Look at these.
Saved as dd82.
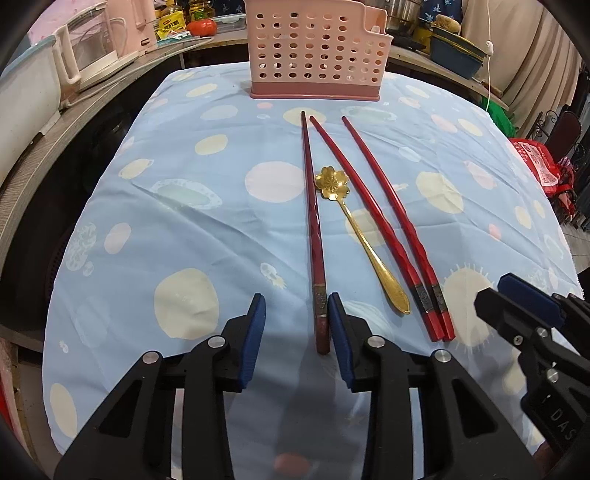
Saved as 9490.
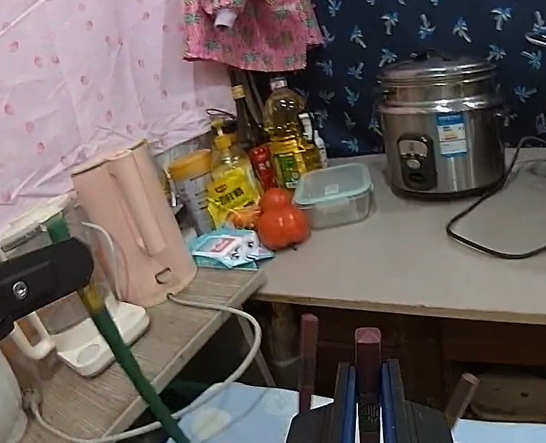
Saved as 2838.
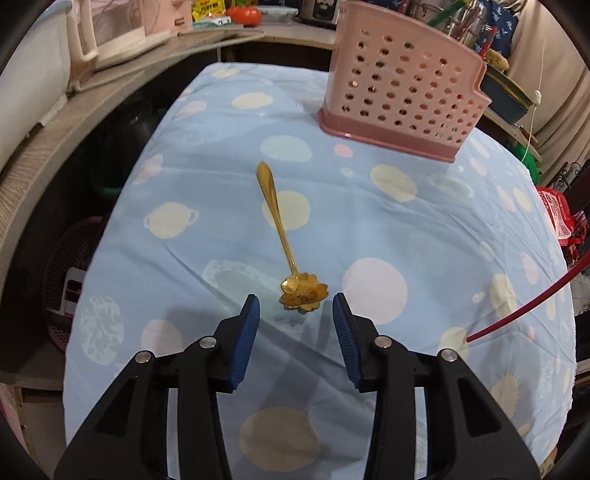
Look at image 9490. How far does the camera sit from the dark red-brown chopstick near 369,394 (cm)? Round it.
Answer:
11 cm
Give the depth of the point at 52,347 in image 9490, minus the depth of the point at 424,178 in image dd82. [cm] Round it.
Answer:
36 cm
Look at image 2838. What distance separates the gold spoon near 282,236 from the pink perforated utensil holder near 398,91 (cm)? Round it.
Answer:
17 cm
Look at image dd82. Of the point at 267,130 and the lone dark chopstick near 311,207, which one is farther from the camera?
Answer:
the point at 267,130
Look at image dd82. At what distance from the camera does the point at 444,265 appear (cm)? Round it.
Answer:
14 cm
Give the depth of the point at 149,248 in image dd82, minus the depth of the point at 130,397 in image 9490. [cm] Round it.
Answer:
-32 cm
